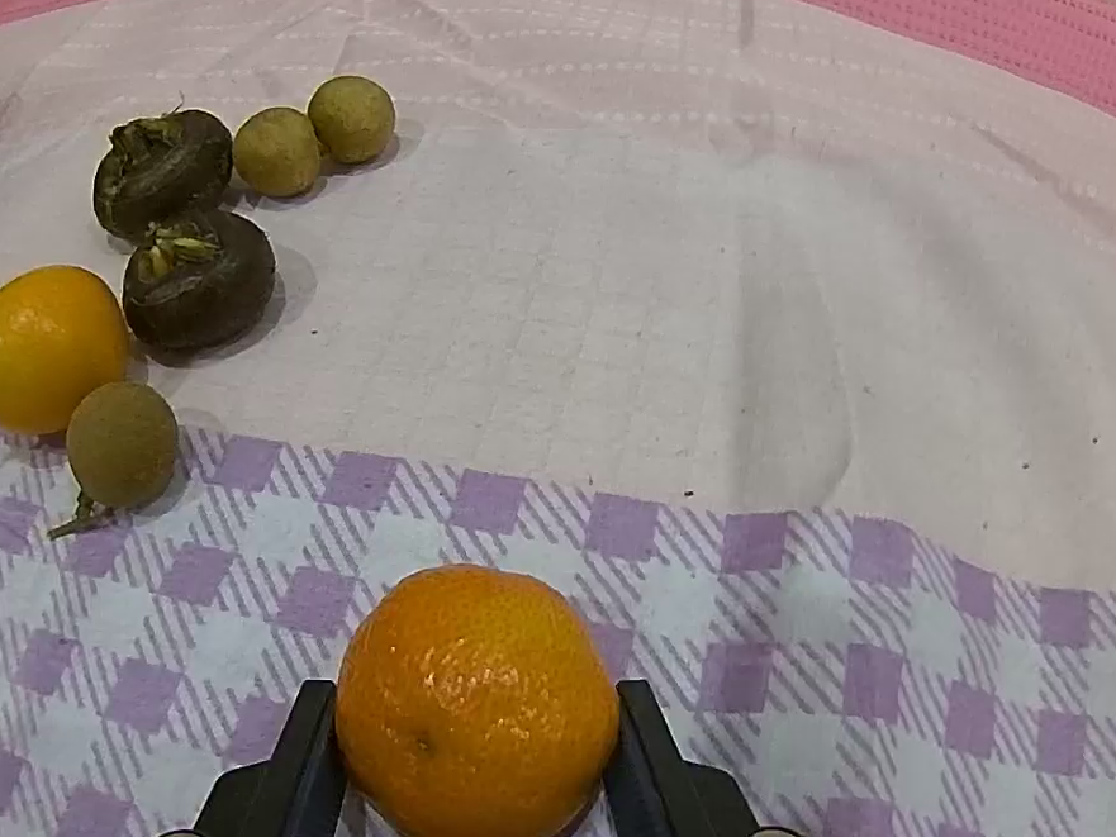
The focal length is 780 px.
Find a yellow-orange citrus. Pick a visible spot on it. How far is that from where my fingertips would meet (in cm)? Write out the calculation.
Where the fingertips would meet: pixel (480, 719), depth ≈ 12.9 cm
Yellow-orange citrus: pixel (474, 686), depth ≈ 9.7 cm
Forward = object depth - fingertip depth = 9.7 - 12.9 = -3.2 cm
Right of the fingertips ≈ -0.1 cm
Down from the fingertips ≈ -1.3 cm
Distance = sqrt(forward^2 + right^2 + down^2) = sqrt((-3.2)^2 + (-0.1)^2 + (-1.3)^2) = 3.5 cm
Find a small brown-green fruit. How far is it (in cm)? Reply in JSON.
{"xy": [276, 150], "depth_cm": 18.4}
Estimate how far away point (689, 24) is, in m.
0.236
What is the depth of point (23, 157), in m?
0.230
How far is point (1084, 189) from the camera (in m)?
0.189
